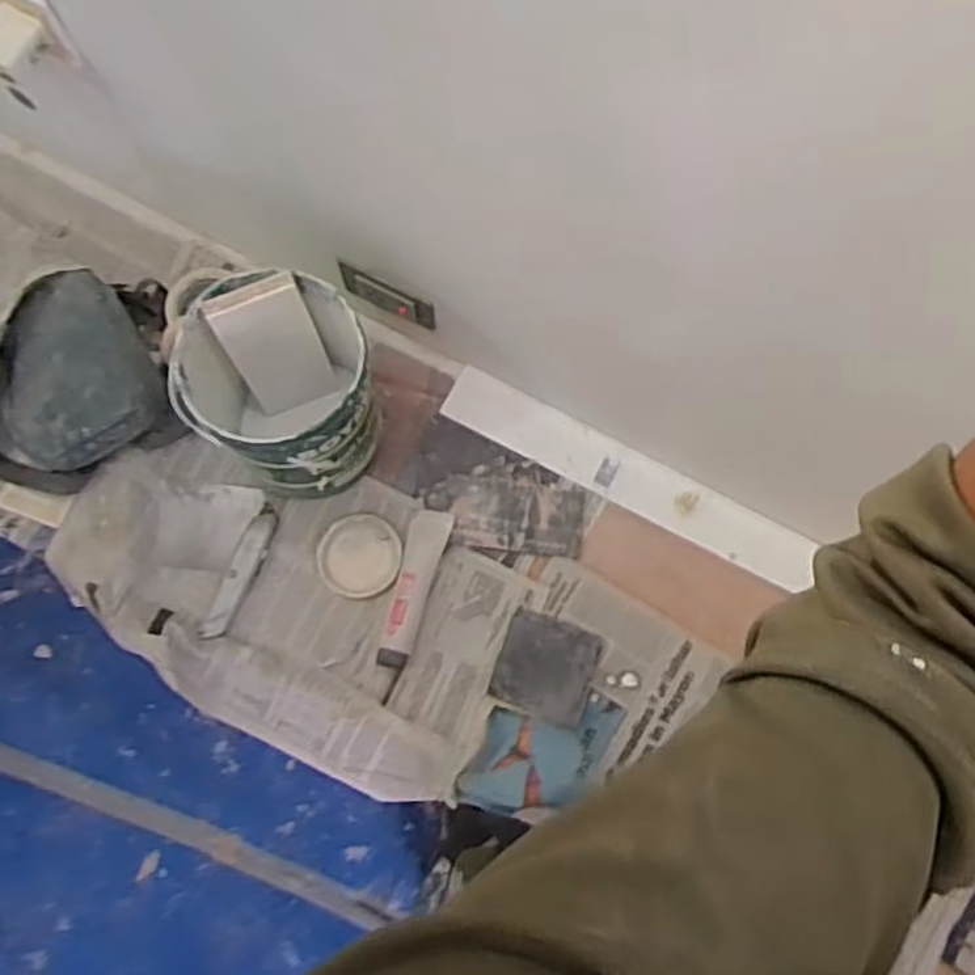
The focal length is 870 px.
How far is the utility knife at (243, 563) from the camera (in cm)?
95.8
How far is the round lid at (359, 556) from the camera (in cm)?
96.9
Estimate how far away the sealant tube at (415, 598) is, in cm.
94.7
